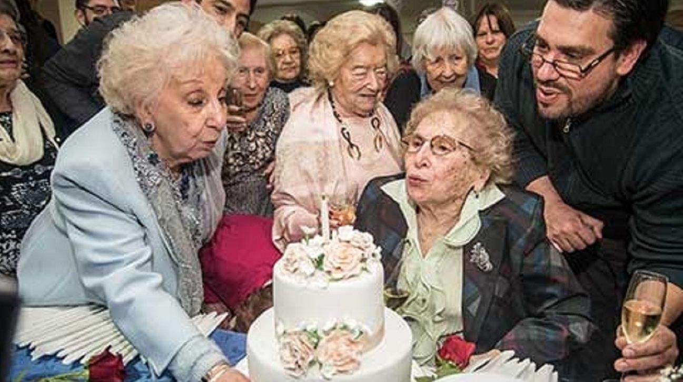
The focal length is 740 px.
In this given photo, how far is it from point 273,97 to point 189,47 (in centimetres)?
102

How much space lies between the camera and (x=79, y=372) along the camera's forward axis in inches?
59.2

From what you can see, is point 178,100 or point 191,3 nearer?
point 178,100

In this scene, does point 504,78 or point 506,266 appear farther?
point 504,78

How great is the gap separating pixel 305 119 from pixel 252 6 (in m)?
0.41

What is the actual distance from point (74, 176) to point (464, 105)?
3.16 ft

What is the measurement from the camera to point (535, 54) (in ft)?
5.89

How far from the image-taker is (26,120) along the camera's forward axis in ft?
7.75

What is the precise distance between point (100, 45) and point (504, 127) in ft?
4.91

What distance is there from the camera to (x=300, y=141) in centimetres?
242

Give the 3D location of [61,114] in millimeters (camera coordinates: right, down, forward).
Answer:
(-999, -275, 2658)

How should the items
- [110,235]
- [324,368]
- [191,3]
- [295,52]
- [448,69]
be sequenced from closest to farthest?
[324,368] < [110,235] < [191,3] < [448,69] < [295,52]

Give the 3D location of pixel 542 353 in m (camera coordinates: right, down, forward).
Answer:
(0.46, 0.37, 1.69)

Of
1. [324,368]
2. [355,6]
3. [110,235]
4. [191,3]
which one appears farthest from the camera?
[355,6]

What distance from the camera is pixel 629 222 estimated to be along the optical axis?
1983mm

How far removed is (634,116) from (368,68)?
2.99 feet

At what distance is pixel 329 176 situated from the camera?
7.80 ft

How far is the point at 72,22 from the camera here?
5262 mm

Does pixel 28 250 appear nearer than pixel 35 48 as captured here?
Yes

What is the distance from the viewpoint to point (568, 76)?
174 centimetres

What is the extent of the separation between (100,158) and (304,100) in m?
1.05

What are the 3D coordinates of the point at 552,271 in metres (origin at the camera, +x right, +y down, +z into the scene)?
(0.50, 0.19, 1.77)

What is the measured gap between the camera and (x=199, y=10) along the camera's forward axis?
1.82m
